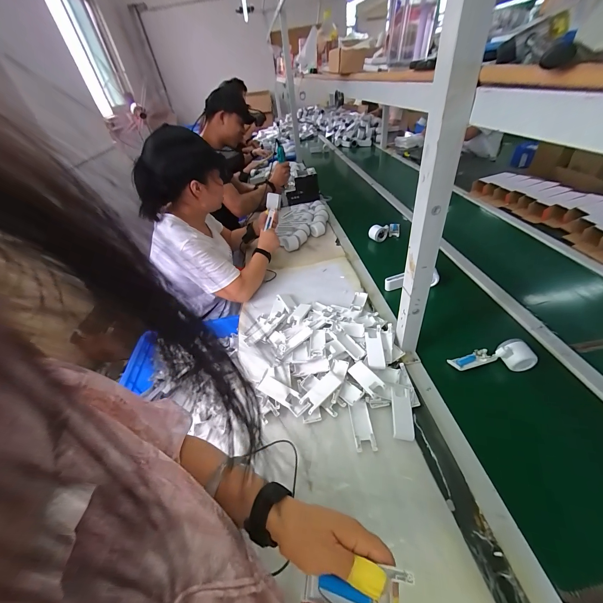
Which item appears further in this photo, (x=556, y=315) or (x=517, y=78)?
(x=556, y=315)

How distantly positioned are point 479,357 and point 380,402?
0.27 m

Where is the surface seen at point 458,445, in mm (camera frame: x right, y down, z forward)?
(298, 272, 510)

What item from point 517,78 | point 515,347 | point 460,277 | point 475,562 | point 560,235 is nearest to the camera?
point 517,78

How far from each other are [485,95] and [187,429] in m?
0.58

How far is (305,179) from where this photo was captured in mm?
1355

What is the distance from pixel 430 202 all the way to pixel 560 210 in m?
1.00

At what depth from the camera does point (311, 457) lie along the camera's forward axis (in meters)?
0.52

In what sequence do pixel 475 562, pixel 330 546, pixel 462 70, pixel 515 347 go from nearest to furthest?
pixel 330 546, pixel 462 70, pixel 475 562, pixel 515 347

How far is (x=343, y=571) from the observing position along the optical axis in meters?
0.24

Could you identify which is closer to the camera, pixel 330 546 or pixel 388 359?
pixel 330 546

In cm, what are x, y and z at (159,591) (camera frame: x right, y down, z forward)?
(-9.3, 18.9, 17.5)

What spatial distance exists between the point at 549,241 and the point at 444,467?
0.98 metres

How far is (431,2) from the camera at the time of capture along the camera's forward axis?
51.6cm

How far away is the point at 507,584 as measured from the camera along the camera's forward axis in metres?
0.37

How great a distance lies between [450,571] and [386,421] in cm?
21.7

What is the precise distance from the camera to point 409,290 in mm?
554

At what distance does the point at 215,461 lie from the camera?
0.34 meters

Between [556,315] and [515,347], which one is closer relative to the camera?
[515,347]

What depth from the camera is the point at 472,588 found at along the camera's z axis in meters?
0.37

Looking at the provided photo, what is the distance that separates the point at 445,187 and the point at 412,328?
0.31 m

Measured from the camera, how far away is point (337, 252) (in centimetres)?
109.2

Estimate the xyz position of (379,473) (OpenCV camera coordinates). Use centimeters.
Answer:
(14.0, 30.8, 48.3)
